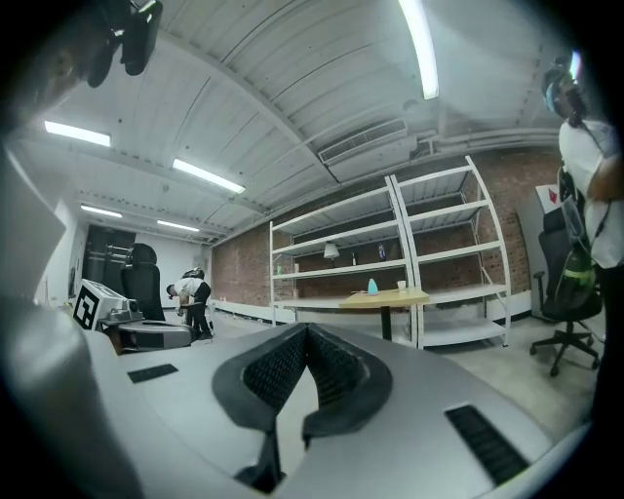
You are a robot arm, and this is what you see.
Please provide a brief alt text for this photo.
Fisheye gripper view of a workspace with white shelving and two people
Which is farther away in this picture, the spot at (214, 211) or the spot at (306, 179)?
The spot at (214, 211)
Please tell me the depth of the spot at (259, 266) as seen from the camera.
3.55 meters
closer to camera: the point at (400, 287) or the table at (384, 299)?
The table
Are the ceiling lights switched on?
Yes, they are lit.
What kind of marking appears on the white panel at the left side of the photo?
A black-and-white square marker pattern
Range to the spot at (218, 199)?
2.70 meters
